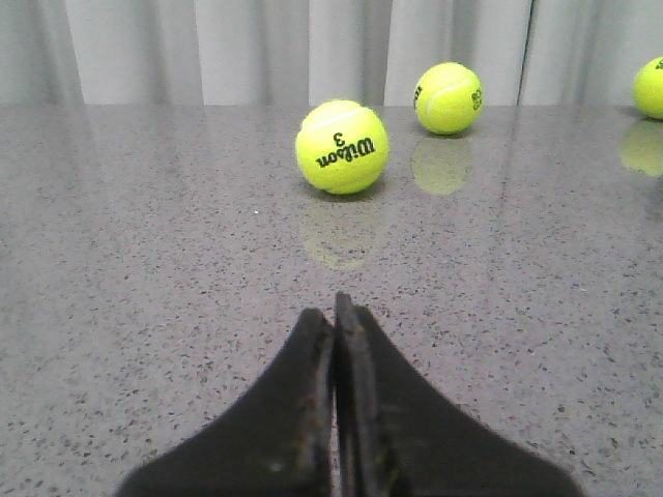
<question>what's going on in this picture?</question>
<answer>some yellow-green tennis balls are sitting on a shiny speckled grey surface in front of a pale panelled backdrop, with dark gripper tips poking in from the bottom.</answer>
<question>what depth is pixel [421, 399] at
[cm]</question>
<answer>7.7 centimeters.</answer>
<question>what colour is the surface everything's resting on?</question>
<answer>it's a speckled grey.</answer>
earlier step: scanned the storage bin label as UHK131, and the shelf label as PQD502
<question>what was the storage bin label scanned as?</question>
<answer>the bin label was UHK131.</answer>
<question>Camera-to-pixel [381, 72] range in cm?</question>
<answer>63.9 centimeters.</answer>
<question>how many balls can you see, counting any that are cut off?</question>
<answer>there are three.</answer>
